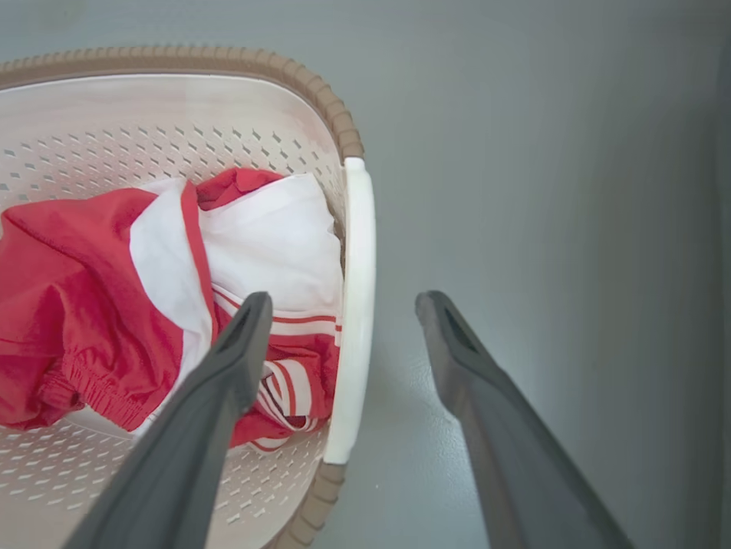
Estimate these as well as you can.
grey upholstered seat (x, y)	Grey upholstered seat not found
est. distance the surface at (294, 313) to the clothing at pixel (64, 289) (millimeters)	139
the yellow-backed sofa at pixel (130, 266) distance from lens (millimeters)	Not in the image
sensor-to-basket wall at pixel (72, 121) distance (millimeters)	219
